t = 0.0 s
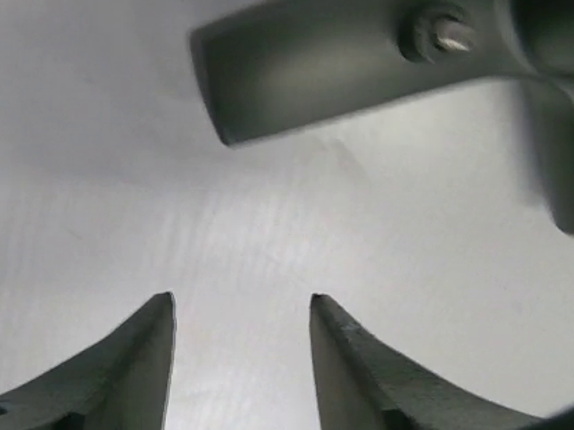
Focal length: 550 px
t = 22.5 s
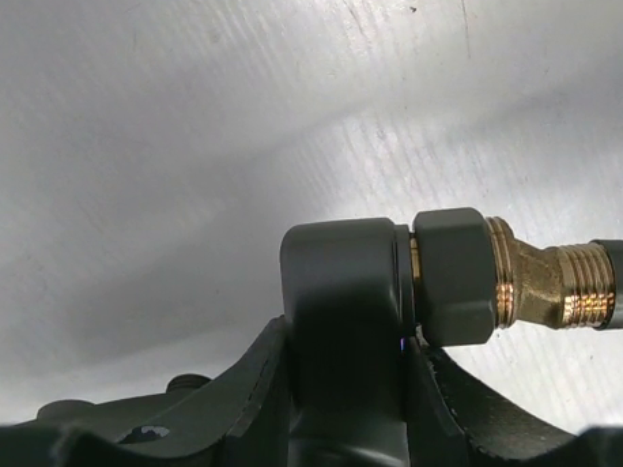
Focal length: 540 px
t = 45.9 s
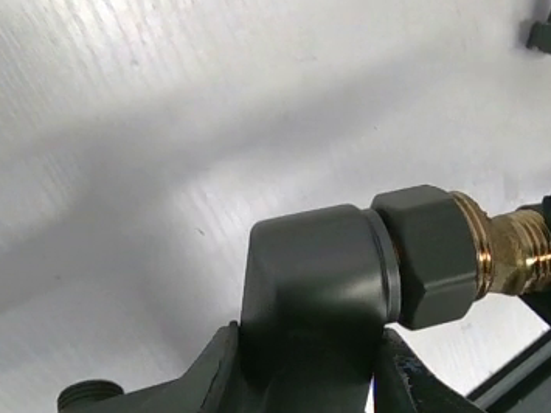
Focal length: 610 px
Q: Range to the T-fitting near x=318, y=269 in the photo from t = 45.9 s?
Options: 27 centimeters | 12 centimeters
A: 12 centimeters
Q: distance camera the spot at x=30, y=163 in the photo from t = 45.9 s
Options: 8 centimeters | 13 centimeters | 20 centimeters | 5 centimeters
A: 20 centimeters
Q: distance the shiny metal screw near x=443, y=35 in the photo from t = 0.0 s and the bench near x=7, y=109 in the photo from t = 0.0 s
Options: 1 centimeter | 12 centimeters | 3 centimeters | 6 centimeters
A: 12 centimeters
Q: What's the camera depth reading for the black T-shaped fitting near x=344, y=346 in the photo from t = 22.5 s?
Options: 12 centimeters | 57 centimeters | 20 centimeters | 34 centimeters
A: 12 centimeters
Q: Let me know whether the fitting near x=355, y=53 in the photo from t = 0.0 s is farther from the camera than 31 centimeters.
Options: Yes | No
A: No
